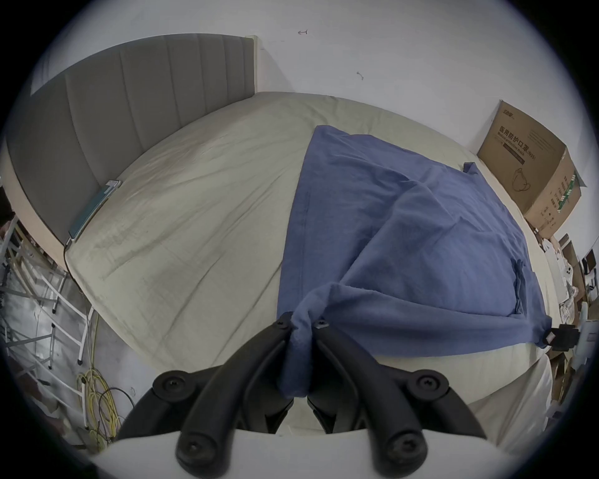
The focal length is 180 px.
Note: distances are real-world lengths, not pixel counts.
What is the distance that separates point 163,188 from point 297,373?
307 mm

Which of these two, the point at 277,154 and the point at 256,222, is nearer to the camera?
the point at 256,222

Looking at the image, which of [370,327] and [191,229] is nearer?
[370,327]

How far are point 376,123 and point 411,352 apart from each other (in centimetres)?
65.5

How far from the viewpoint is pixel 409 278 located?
146 mm

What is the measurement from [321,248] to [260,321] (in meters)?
0.09

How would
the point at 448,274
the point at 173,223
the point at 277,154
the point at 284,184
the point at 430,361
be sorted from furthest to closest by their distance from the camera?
the point at 277,154 → the point at 284,184 → the point at 173,223 → the point at 448,274 → the point at 430,361

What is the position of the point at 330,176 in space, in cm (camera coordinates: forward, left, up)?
(24.9, -4.6, 9.5)

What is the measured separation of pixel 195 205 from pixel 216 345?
171 mm

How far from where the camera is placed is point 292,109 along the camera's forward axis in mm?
491

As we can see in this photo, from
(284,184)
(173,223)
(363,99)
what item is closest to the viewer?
(173,223)

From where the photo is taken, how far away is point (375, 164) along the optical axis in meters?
0.26

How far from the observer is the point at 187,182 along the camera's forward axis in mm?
232

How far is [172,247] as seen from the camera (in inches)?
6.40

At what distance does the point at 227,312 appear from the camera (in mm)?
131

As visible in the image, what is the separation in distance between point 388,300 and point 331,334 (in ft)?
0.22

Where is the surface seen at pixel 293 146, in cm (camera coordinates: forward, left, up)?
(30.8, 1.2, 17.9)

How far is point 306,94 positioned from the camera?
0.74 m

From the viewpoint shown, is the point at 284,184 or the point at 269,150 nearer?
the point at 284,184

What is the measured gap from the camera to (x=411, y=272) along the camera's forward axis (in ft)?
0.49

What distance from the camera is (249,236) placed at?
0.18 metres

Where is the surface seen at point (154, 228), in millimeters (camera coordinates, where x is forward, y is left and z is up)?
(176, 185, 16)

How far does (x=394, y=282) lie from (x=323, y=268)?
67 mm
